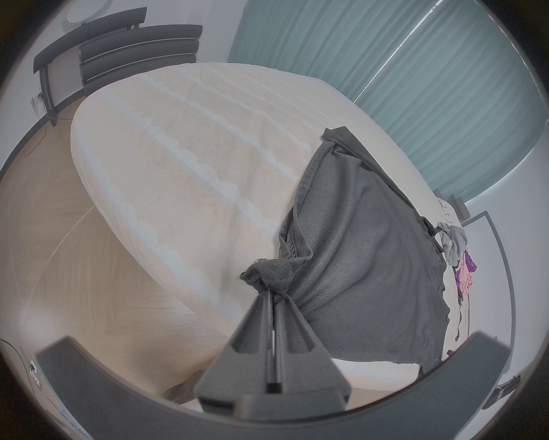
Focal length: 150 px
measured depth of point <220, 105> ... 7.3 inches.
measured depth of point <269, 173> ... 6.4 inches.
measured depth of point <364, 137> ... 16.5 inches.
measured depth of point <241, 132> ... 6.8 inches.
measured depth of point <248, 243> ... 4.8 inches.
measured depth of point <270, 227> ... 5.3 inches.
